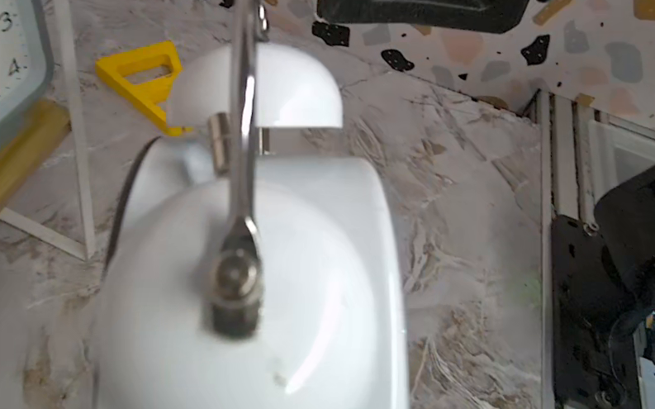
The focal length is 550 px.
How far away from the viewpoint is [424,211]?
59.2 cm

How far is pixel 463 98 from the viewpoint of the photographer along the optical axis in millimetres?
721

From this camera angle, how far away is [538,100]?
2.480 feet

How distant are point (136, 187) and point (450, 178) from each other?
1.856ft

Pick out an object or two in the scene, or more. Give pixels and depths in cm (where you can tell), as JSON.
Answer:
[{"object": "domed bells", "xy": [238, 335], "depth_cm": 6.7}, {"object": "thin wire handle", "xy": [250, 58]}]

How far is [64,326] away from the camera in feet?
1.382

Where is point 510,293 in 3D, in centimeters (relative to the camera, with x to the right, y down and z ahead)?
(16.8, 7.7, 56.1)

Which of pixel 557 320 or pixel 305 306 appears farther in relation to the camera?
pixel 557 320

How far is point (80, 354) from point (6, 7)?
0.248 m

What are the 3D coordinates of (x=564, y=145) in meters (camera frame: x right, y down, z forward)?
(0.278, -0.069, 0.709)

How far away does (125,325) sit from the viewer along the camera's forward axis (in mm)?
69

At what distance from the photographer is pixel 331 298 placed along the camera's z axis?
0.073m

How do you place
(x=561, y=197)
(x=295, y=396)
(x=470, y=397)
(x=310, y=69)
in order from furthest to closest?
(x=561, y=197)
(x=470, y=397)
(x=310, y=69)
(x=295, y=396)

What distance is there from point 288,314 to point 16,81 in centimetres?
30.7

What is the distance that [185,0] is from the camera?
699 millimetres

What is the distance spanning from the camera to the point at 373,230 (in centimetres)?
8.7

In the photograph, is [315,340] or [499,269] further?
[499,269]

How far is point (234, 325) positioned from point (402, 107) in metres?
0.633
